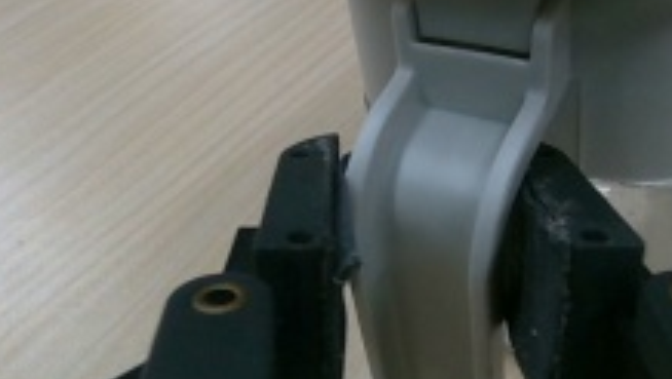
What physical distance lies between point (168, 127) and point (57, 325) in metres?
0.084

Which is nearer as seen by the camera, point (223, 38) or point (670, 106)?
point (670, 106)

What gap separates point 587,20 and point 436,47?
18mm

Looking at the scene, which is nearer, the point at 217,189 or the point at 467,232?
the point at 467,232

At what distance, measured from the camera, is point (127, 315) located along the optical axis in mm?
191

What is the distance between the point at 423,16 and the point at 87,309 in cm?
15.2

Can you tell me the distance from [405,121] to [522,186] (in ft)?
0.055

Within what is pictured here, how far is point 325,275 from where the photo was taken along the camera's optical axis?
0.076 m

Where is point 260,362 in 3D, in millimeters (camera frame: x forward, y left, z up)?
(62, 7, -16)

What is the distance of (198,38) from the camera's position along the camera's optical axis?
0.956 feet

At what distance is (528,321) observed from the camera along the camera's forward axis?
83mm

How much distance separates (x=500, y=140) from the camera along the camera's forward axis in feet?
0.264

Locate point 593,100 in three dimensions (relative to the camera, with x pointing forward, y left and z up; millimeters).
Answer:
(81, -32, 11)

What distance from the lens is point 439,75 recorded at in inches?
3.25

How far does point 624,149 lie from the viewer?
0.275ft

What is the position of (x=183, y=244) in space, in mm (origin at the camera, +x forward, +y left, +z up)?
(207, 46, -16)

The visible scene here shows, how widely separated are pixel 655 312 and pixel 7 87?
290 millimetres

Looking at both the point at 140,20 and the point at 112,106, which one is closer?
the point at 112,106

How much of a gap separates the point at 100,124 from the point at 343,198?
0.647 feet

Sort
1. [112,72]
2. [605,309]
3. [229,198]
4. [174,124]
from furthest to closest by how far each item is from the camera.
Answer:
[112,72]
[174,124]
[229,198]
[605,309]

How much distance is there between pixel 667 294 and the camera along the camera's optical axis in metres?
0.069

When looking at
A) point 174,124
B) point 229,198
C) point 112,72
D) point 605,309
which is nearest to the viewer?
point 605,309

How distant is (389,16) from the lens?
0.273 ft
